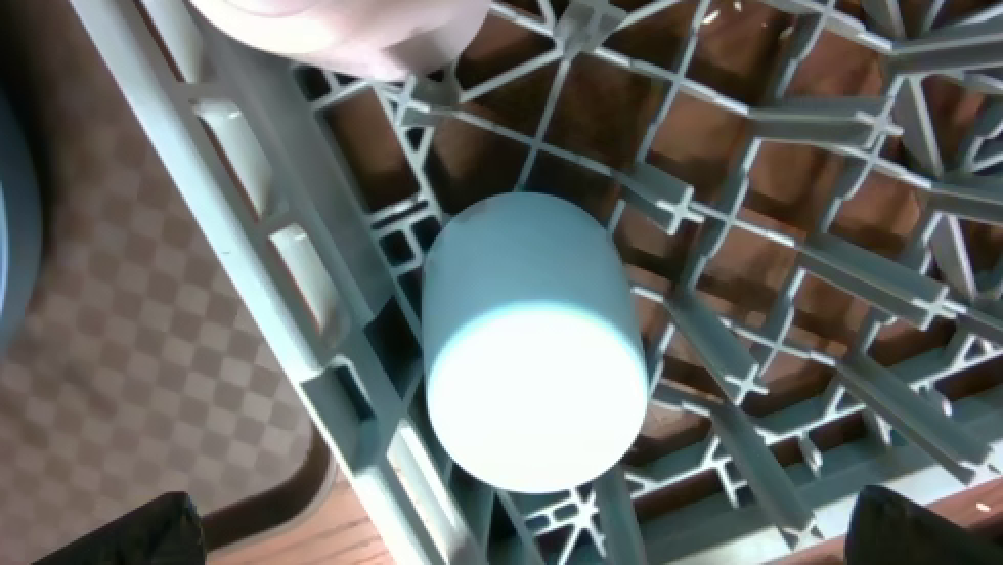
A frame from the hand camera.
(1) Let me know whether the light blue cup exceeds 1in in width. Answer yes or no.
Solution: yes
